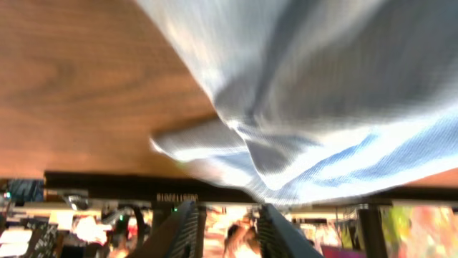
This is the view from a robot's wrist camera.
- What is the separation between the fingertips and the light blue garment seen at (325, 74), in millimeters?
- About 65 millimeters straight-line.
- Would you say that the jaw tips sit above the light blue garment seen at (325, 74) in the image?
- No.
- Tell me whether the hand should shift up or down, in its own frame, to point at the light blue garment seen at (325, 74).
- Move the gripper up.
